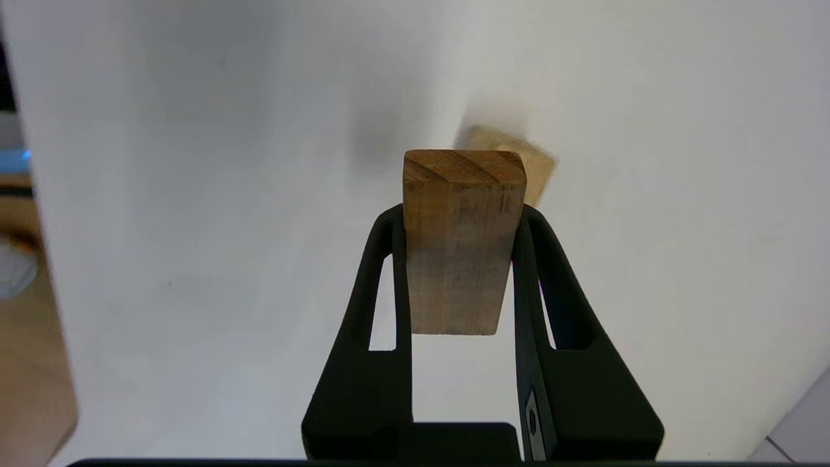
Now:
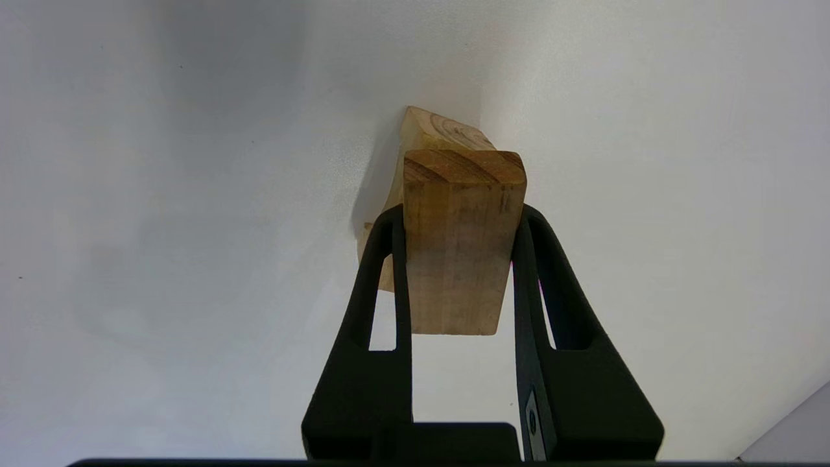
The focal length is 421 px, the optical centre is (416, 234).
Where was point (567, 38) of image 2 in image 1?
[598, 55]
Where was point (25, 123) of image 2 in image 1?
[151, 156]
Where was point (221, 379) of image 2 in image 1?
[294, 386]
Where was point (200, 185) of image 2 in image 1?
[288, 202]
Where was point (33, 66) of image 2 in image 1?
[163, 107]
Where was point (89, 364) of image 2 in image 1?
[179, 376]
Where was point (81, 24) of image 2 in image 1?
[203, 71]
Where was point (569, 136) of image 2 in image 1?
[604, 140]
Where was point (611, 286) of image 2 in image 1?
[648, 277]
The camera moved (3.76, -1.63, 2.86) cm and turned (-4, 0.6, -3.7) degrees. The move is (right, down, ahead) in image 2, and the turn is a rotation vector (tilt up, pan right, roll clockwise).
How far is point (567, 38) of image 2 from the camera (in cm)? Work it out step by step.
In image 1: (598, 55)
Lens distortion: small
Corrected for the turn = (598, 55) rotated by (4, -0.6, 3.7) degrees = (611, 33)
Shift in x = 611 - 567 = 44 px
Pixels from centre = 611 - 416 = 195 px
Depth = (focal length * move right - pixels from centre * move ahead) / shift = (421 * 3.76 - 195 * 2.86) / 44 = (1582.96 - 557.7) / 44 = 1025.26 / 44 = 23.3 cm
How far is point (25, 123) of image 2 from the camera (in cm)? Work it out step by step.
In image 1: (151, 156)
Lens distortion: small
Corrected for the turn = (151, 156) rotated by (4, -0.6, 3.7) degrees = (147, 107)
Shift in x = 147 - 25 = 122 px
Pixels from centre = 147 - 416 = -269 px
Depth = (focal length * move right - pixels from centre * move ahead) / shift = (421 * 3.76 - (-269) * 2.86) / 122 = (1582.96 - (-769.34)) / 122 = 2352.3 / 122 = 19.3 cm
